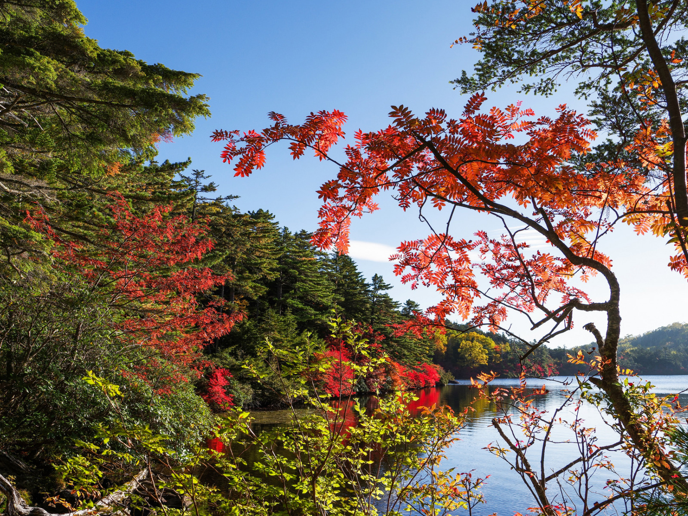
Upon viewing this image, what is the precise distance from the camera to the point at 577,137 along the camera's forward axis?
2.41 metres

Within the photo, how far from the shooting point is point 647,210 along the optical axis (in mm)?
2266

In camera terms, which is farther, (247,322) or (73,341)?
(247,322)

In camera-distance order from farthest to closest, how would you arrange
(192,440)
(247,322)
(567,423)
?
(247,322) → (192,440) → (567,423)

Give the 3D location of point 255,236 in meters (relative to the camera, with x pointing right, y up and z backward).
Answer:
(-4.39, 1.09, -21.39)

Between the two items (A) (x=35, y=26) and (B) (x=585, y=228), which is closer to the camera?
(B) (x=585, y=228)

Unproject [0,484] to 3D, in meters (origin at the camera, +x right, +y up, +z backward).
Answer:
(-2.24, -1.48, -2.87)

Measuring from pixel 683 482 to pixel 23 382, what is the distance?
7583 millimetres

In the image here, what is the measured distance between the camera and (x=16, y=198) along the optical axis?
7.36 m

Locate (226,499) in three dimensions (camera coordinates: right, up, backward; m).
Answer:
(-0.75, -1.55, -2.75)

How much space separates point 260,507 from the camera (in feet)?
9.20

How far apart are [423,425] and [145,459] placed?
1761 millimetres

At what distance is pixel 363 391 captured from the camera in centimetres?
2485

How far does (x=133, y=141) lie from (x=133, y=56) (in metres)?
1.40

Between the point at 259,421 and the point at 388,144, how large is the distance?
14599 millimetres

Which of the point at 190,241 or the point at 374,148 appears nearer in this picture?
the point at 374,148

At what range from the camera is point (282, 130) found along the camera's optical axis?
227 centimetres

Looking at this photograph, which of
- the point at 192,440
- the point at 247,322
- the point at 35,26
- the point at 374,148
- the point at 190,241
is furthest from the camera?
the point at 247,322

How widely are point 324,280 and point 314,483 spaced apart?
2215cm

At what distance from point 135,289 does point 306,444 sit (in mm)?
7001

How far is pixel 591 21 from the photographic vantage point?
291 cm

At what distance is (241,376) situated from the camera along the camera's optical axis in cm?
1802

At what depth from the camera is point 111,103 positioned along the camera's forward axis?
631 centimetres
